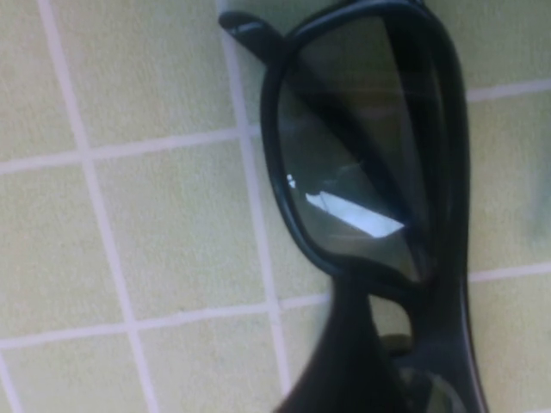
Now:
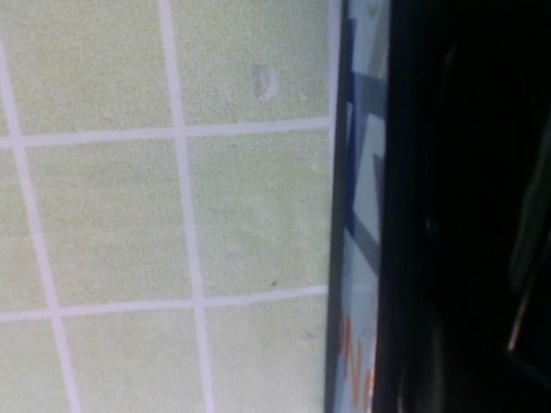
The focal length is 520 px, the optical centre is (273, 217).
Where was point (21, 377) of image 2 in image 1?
out of view
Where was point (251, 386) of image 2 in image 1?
out of view
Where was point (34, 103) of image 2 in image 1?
out of view
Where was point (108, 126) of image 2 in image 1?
out of view
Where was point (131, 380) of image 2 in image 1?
out of view
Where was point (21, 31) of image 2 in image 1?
out of view
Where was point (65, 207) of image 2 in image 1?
out of view
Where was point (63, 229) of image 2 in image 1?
out of view
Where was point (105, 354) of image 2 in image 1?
out of view
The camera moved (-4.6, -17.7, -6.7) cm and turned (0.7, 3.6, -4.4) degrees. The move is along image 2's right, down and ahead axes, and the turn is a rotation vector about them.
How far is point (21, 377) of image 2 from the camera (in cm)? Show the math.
In image 1: out of view, so can't triangulate
Depth by eye ≈ 15.0 cm
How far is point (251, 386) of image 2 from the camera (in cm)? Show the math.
In image 1: out of view, so can't triangulate
Depth by eye ≈ 15.5 cm
